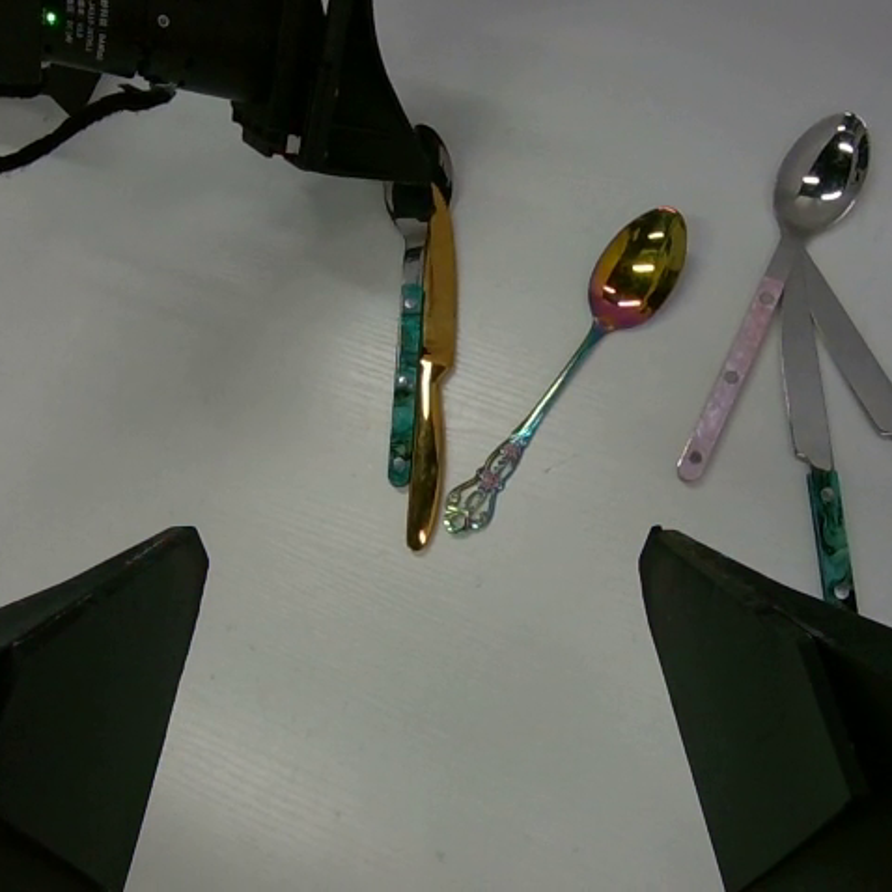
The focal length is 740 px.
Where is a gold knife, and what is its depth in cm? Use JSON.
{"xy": [437, 355], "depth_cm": 40.9}
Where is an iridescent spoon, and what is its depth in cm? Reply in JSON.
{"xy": [637, 271], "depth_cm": 37.8}
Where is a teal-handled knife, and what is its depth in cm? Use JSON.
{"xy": [799, 336], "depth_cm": 37.5}
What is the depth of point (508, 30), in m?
0.460
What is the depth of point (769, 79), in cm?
41.6
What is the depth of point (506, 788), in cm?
35.1
